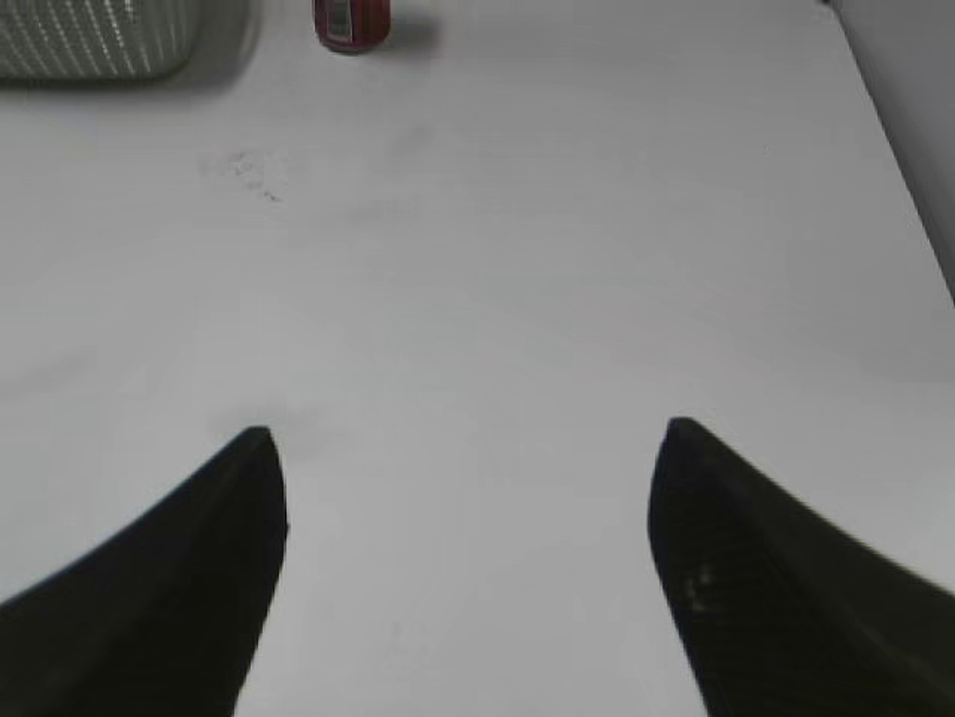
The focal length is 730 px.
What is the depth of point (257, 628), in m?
0.107
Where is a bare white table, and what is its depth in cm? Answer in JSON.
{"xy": [567, 254], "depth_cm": 43.3}
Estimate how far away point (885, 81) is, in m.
0.552
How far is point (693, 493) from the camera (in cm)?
10.3
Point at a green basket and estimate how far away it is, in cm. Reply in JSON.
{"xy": [94, 36], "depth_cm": 45.2}
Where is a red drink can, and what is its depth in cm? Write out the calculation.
Pixel: (351, 23)
Endpoints: (315, 27), (390, 27)
Size in the image = 390 - 315 = 75 px
Real size ≈ 5.2 cm
Depth = focal length * real size / size in the image = 730 * 5.2 / 75 = 50.6 cm
